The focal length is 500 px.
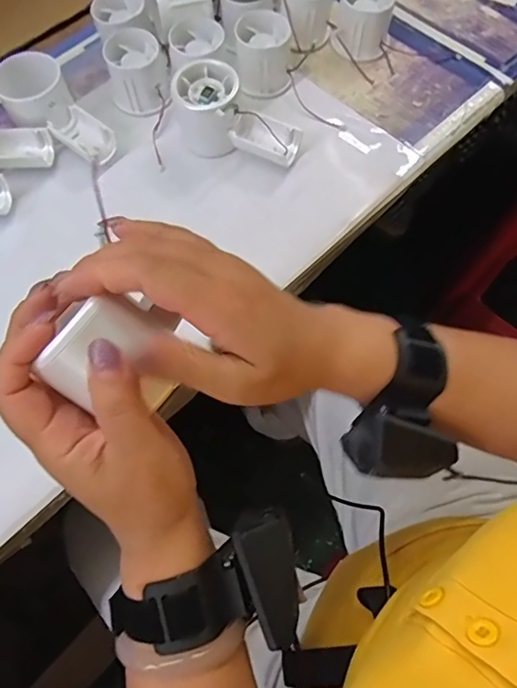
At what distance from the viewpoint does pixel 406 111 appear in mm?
479

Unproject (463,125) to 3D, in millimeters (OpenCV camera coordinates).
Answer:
(192, -205, 471)

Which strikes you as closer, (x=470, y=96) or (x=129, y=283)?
(x=129, y=283)

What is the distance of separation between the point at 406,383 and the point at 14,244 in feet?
1.16

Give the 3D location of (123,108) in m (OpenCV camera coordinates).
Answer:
(-0.130, -0.227, 0.485)

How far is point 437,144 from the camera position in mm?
462

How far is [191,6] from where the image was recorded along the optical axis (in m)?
0.47

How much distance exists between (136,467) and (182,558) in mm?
62

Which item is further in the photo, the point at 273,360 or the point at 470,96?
the point at 470,96

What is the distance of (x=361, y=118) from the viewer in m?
0.48

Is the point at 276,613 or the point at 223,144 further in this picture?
the point at 223,144

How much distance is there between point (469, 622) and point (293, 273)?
0.933 ft

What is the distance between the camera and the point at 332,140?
46.4 centimetres

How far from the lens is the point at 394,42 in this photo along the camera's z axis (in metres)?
0.51

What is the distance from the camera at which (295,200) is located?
17.23 inches

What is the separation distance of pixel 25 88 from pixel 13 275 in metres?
0.17

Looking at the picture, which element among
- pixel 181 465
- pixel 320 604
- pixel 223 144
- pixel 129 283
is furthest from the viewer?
pixel 223 144

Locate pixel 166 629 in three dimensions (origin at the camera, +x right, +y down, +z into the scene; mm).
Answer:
(-46, 143, 252)

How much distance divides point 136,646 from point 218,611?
0.04 m

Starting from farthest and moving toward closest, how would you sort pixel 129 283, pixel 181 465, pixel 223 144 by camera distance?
1. pixel 223 144
2. pixel 181 465
3. pixel 129 283

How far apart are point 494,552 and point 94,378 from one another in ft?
0.68

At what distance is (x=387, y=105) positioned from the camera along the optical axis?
1.580 feet

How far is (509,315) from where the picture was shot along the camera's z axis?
1.49 metres
